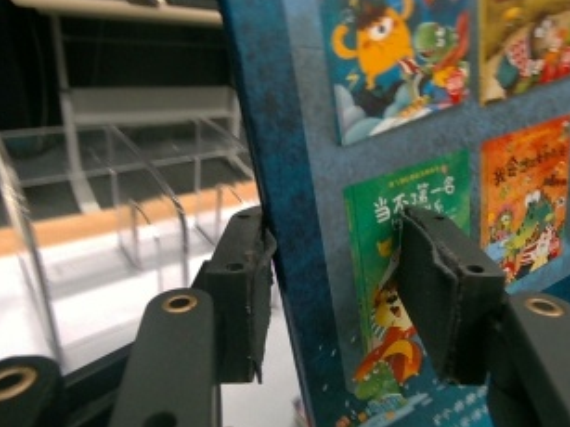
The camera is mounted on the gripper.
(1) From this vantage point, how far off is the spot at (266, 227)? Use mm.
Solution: 92 mm
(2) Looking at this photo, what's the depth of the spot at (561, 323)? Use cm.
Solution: 6.1 cm
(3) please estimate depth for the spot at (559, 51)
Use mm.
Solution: 129 mm
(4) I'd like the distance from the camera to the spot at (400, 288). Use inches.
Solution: 4.0 in
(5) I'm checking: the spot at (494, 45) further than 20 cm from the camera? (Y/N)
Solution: N
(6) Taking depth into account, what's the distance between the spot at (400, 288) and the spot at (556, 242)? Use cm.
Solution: 8.4 cm
